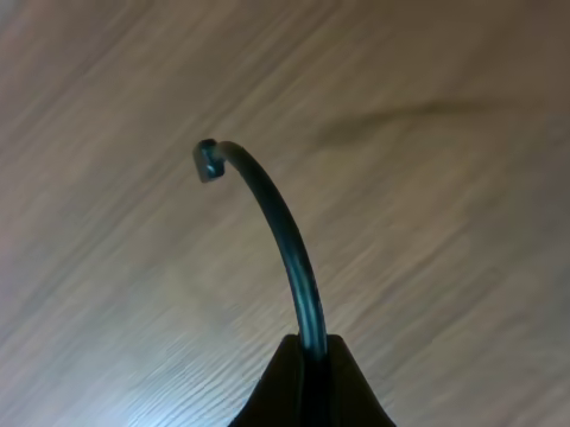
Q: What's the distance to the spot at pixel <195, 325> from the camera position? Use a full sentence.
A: The spot at pixel <195, 325> is at a depth of 221mm.
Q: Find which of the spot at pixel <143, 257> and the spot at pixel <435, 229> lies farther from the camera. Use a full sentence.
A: Given the spot at pixel <143, 257> and the spot at pixel <435, 229>, the farther one from the lens is the spot at pixel <143, 257>.
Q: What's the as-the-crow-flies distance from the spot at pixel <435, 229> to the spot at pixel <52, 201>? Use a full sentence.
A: Going straight from the spot at pixel <435, 229> to the spot at pixel <52, 201> covers 263mm.
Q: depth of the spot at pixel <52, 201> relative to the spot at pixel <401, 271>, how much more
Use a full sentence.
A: The difference in camera distance, the spot at pixel <52, 201> minus the spot at pixel <401, 271>, is 107mm.
